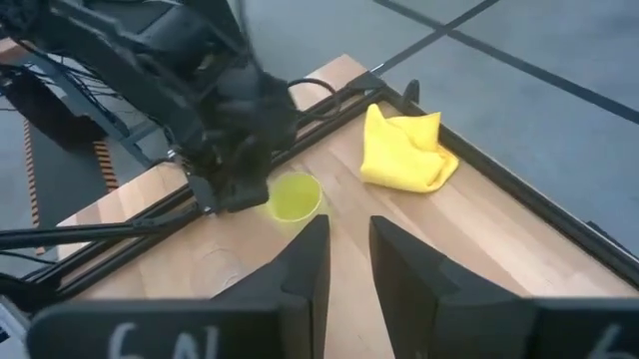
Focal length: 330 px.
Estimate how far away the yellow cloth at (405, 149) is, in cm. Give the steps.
True span ≈ 15.3 cm
Edges: (365, 144), (454, 156)
Span in the image = sqrt((454 - 365)^2 + (156 - 144)^2) = 90 px
Distance from the camera = focal length * true span / span in the image = 330 * 15.3 / 90 = 56.1 cm
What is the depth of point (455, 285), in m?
0.06
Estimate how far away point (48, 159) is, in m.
2.23
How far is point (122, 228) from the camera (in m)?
0.56
